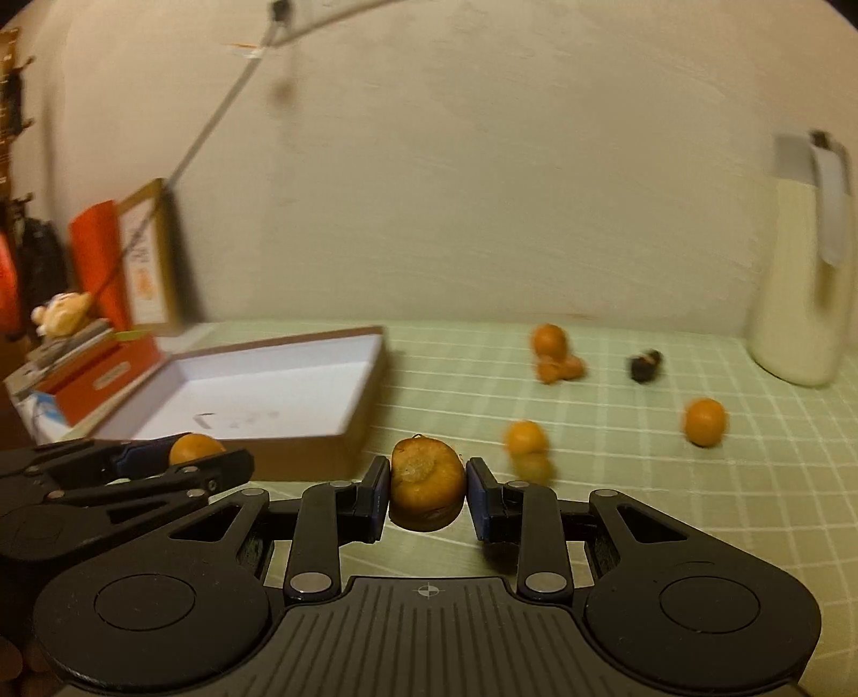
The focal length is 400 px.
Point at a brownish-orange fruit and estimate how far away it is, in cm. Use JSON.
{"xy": [427, 483], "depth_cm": 12.5}
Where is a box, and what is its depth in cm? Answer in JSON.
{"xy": [252, 394], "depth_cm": 45.0}
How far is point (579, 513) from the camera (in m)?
0.086
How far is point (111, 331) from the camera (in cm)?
81.3
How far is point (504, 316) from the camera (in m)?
0.556
